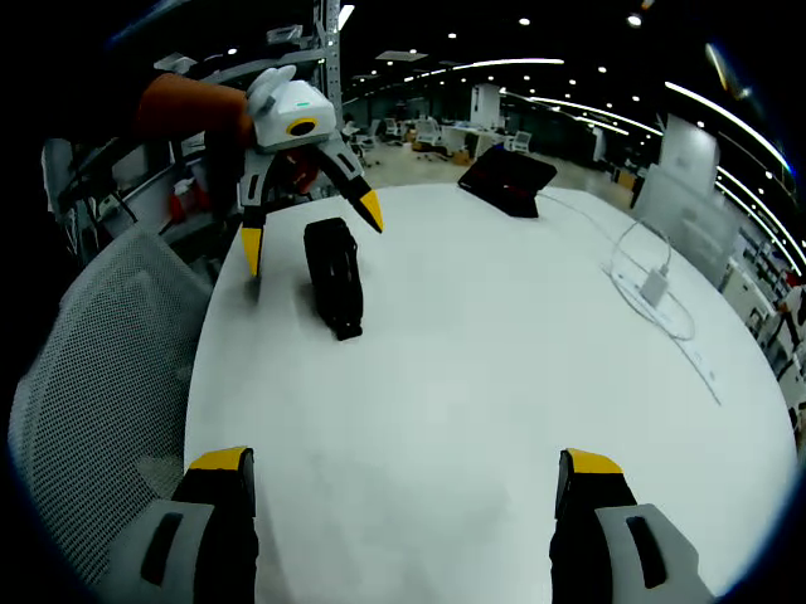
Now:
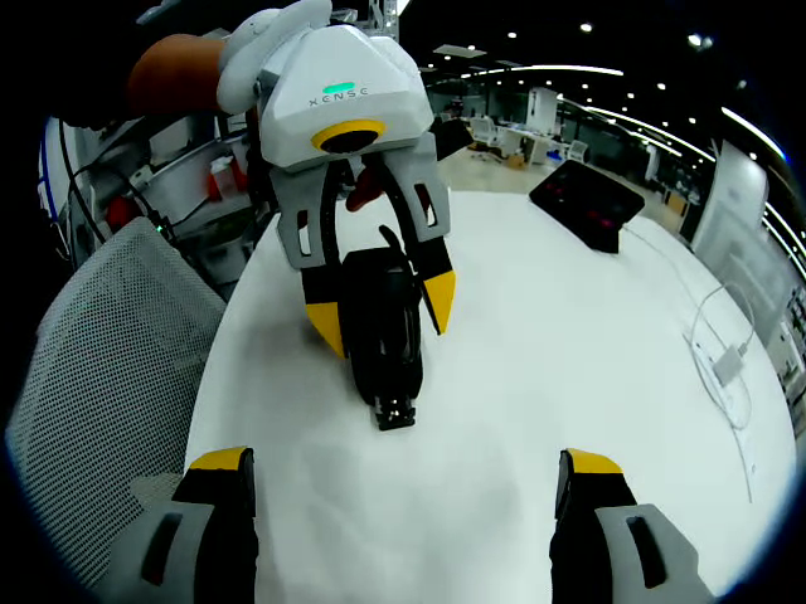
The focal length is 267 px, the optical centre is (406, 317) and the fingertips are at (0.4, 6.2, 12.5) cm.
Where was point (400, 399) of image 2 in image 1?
[352, 320]
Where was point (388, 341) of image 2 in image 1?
[336, 267]
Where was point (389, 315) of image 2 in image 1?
[338, 254]
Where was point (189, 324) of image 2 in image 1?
[181, 319]
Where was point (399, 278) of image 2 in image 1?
[341, 231]
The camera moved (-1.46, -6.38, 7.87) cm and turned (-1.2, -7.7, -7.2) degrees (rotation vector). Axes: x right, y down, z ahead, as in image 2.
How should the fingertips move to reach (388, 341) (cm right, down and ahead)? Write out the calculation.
Match in image 1: (336, 267)
Lens distortion: small
With the camera's turn undone = (336, 267) rotated by (1.2, 7.7, 7.2) degrees = (380, 256)
Disparity in y = 256 - 341 = -85 px
Pixels from centre = 256 - 317 = -61 px
Depth = (focal length * move down - pixels from centre * move ahead) / disparity = (267 * (-6.38) - (-61) * 7.87) / (-85) = (-1703.46 - (-480.07)) / (-85) = -1223.39 / (-85) = 14.4 cm
Right of the camera = (x - centre x) * depth / focal length = (388 - 406) * 14.4 / 267 = -1.0 cm
Down from the camera = (y - centre y) * depth / focal length = (341 - 317) * 14.4 / 267 = 1.3 cm
Offset = (right, down, depth) - fingertips = (-1.0, 1.3, 14.4) - (0.4, 6.2, 12.5) = (-1.4, -4.9, 1.9) cm
Between the fingers? no
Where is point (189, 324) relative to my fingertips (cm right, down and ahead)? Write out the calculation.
Match in image 1: (181, 319)
Lens distortion: too large to triangulate
Estimated depth ~ 22.1 cm
Right of the camera ~ -23.7 cm
Down from the camera ~ 0.7 cm
Offset = (right, down, depth) - fingertips = (-23.7, 0.7, 22.1) - (0.4, 6.2, 12.5) = (-24.1, -5.5, 9.6) cm
Between the fingers? no
